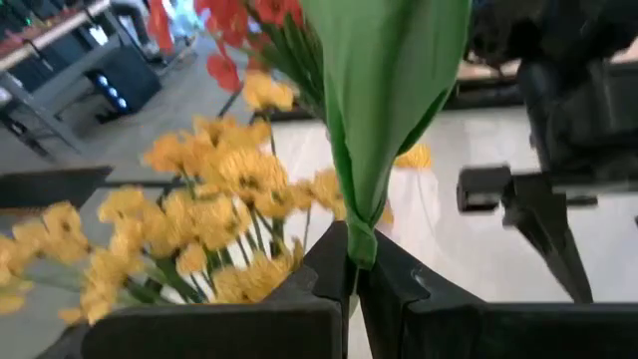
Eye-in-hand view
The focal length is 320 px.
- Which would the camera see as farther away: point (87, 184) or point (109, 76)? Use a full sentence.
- In terms of distance to the camera, between point (87, 184) and point (109, 76) the larger belongs to point (109, 76).
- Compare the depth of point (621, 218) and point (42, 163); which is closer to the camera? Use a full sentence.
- Between point (621, 218) and point (42, 163), the lens is nearest to point (621, 218).
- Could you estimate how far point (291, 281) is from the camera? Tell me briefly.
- From the lens, point (291, 281) is about 0.07m away.
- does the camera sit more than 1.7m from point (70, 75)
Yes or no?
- yes
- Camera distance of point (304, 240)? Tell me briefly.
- Point (304, 240) lies at roughly 0.44m from the camera.
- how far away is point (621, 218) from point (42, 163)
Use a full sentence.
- The vector from point (42, 163) to point (621, 218) has a length of 3.60m.
